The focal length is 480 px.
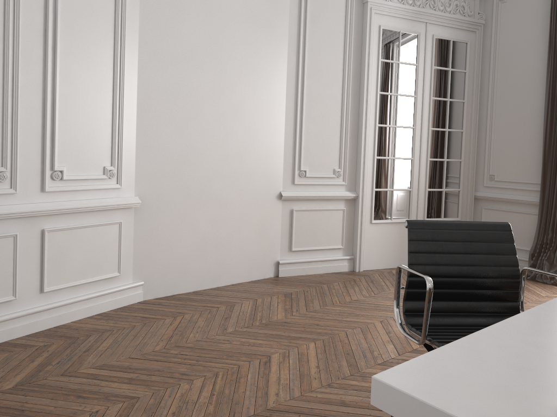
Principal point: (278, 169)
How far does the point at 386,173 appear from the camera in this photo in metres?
5.02

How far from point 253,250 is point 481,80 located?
3.33 metres

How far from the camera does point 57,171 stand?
3109 millimetres

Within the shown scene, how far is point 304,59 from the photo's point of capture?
4612mm

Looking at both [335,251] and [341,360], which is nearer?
[341,360]

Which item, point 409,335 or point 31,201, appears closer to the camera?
point 409,335

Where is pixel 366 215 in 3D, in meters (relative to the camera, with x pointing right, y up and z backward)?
(0.91, -0.48, -4.94)

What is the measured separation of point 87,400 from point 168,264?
164cm

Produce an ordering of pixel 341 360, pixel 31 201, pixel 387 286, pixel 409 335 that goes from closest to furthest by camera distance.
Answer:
pixel 409 335 < pixel 341 360 < pixel 31 201 < pixel 387 286

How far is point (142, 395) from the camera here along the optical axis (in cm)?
231

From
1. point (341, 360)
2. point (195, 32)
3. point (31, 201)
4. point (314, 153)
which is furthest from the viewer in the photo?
point (314, 153)

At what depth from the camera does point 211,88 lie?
4.02 metres

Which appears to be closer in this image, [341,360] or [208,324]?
[341,360]

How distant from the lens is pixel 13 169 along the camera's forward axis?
2878mm

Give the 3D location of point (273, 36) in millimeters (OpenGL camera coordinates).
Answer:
(-43, 1225, -4423)

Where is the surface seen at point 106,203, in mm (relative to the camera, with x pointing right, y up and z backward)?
(-1210, -238, -3380)

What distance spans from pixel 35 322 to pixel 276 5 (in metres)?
3.23

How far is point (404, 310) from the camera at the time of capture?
203 centimetres

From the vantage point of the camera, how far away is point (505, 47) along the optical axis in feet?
17.5

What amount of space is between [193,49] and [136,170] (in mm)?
1090

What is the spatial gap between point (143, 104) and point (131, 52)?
0.39m

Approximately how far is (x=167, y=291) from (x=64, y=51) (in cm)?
196

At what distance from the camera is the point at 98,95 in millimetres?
3338
